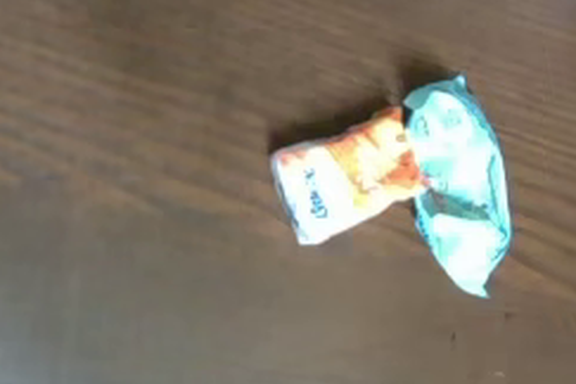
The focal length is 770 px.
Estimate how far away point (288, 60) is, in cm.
42.8
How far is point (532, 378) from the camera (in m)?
0.465
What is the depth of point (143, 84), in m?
0.412
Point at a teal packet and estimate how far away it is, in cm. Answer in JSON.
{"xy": [463, 200], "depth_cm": 41.1}
